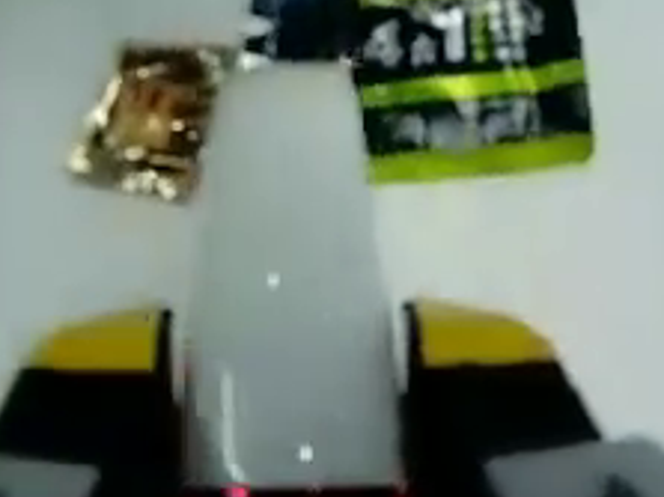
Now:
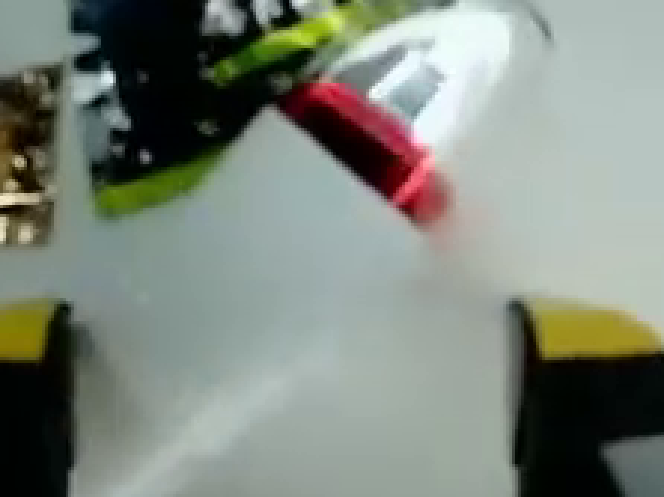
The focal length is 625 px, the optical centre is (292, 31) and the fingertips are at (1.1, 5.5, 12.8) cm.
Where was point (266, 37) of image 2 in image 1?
[413, 79]
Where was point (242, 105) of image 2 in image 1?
[385, 132]
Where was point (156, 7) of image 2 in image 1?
[330, 15]
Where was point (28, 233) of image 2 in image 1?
[172, 191]
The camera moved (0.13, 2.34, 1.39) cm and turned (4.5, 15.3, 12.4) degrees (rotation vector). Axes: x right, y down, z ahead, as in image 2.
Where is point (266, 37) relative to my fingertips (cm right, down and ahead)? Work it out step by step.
In image 1: (413, 79)
Lens distortion: small
Without the rotation = (413, 79) rotated by (-4.5, -15.3, -12.4) degrees = (259, 118)
Parallax in y = 118 - 37 = 81 px
Pixels from centre = 118 - 31 = 87 px
Depth = (focal length × move down - pixels from centre × move ahead) / parallax = (625 × 2.34 - 87 × 1.39) / 81 = (1462.5 - 120.93) / 81 = 1341.57 / 81 = 16.6 cm
Right of the camera = (x - centre x) × depth / focal length = (266 - 292) × 16.6 / 625 = -0.7 cm
Down from the camera = (y - centre y) × depth / focal length = (37 - 31) × 16.6 / 625 = 0.2 cm
Offset = (right, down, depth) - fingertips = (-0.7, 0.2, 16.6) - (1.1, 5.5, 12.8) = (-1.8, -5.3, 3.8) cm
Is that point where the fingertips would close? no
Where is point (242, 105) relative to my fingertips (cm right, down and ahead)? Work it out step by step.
In image 1: (385, 132)
Lens distortion: small
Without the rotation = (385, 132) rotated by (-4.5, -15.3, -12.4) degrees = (244, 177)
Parallax in y = 177 - 105 = 72 px
Pixels from centre = 177 - 31 = 146 px
Depth = (focal length × move down - pixels from centre × move ahead) / parallax = (625 × 2.34 - 146 × 1.39) / 72 = (1462.5 - 202.94) / 72 = 1259.56 / 72 = 17.5 cm
Right of the camera = (x - centre x) × depth / focal length = (242 - 292) × 17.5 / 625 = -1.4 cm
Down from the camera = (y - centre y) × depth / focal length = (105 - 31) × 17.5 / 625 = 2.1 cm
Offset = (right, down, depth) - fingertips = (-1.4, 2.1, 17.5) - (1.1, 5.5, 12.8) = (-2.5, -3.4, 4.7) cm
Is that point where the fingertips would close? no
